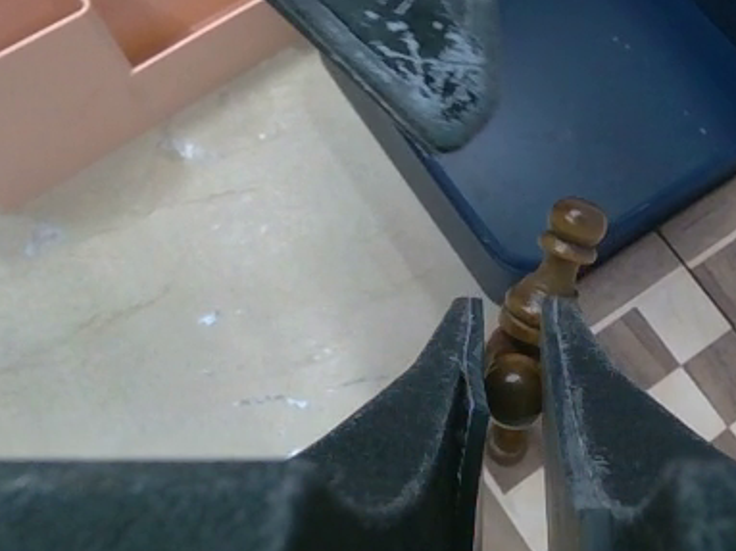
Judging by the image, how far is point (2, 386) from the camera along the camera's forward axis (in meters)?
0.381

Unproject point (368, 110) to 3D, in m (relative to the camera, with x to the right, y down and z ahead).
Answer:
(0.001, -0.075, 0.384)

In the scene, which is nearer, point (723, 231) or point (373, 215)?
point (723, 231)

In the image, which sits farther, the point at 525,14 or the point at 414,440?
the point at 525,14

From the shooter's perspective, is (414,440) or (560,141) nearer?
(414,440)

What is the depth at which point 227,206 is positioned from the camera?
1.310 feet

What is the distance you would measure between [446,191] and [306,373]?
101 mm

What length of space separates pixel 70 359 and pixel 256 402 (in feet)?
0.267

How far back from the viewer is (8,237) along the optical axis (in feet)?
1.326

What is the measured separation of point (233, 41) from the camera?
0.398 m

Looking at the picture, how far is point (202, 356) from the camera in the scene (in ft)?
1.239

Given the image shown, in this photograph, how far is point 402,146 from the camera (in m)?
0.361

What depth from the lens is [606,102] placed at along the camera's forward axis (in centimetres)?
39.8

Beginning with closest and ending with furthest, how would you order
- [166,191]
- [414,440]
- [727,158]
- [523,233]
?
[414,440]
[727,158]
[523,233]
[166,191]

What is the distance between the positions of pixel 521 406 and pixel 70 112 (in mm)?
300

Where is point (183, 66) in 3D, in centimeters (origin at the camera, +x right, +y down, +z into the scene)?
(-8.1, -9.5, 39.2)

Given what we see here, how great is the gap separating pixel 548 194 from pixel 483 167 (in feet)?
0.110

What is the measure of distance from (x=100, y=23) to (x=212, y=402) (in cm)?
15.9

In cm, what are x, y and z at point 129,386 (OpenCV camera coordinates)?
(-9.7, 4.6, 37.6)

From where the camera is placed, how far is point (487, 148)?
395mm

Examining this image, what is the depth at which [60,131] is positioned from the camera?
0.381 m

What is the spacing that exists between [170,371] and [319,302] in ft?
0.224

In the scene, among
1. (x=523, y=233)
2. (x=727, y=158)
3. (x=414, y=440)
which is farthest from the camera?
(x=523, y=233)
